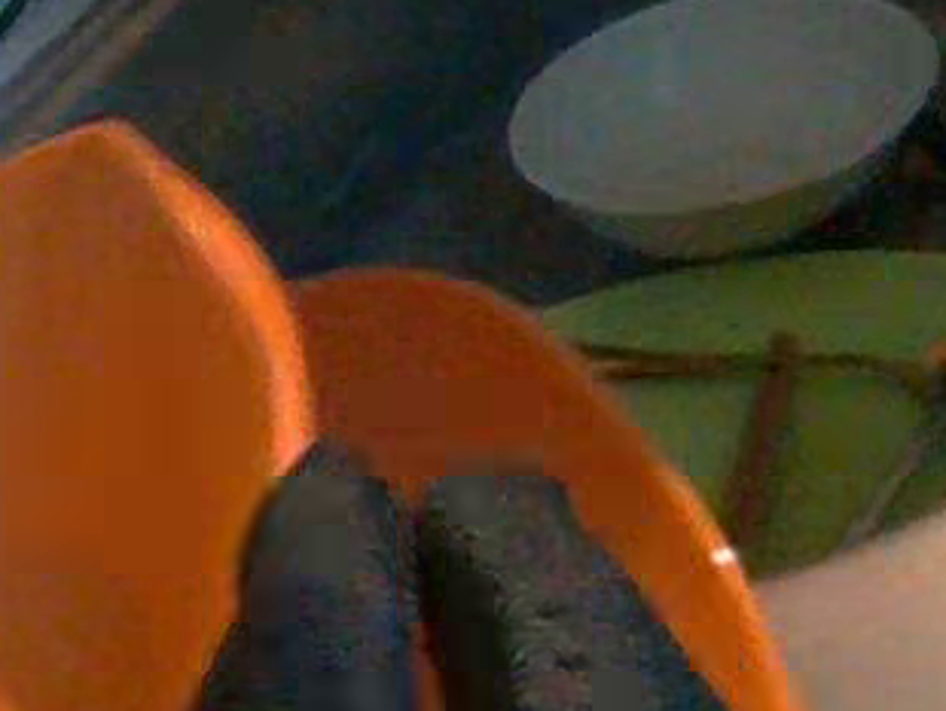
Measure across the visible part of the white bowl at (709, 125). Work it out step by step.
Actual size ≈ 15.5 cm
Edges: (530, 179), (939, 56)
Size in the image = √((939 − 530)² + (179 − 56)²) = 427 px
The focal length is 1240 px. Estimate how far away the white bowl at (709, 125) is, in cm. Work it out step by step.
Distance from the camera = focal length × actual size / size in the image = 1240 × 15.5 / 427 = 45.0 cm
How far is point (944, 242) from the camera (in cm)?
43.3
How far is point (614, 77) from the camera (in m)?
0.524
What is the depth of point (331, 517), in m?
0.086
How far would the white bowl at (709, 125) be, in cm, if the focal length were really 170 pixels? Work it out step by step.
Distance from the camera = focal length × actual size / size in the image = 170 × 15.5 / 427 = 6.2 cm
